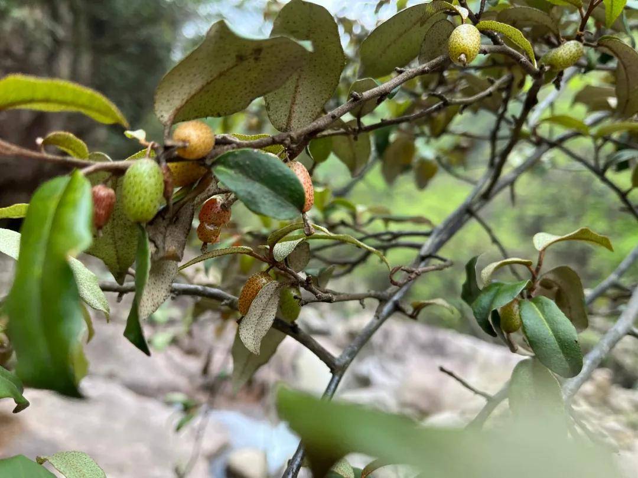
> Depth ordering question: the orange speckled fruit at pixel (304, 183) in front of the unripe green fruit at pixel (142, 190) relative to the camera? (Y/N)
N.
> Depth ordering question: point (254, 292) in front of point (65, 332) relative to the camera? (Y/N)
N.
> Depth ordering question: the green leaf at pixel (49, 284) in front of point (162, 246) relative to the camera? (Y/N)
Y.
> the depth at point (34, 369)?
5.4 inches.
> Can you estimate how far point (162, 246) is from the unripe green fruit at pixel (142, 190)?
1.0 inches.
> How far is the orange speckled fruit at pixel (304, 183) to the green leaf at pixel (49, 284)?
3.0 inches.
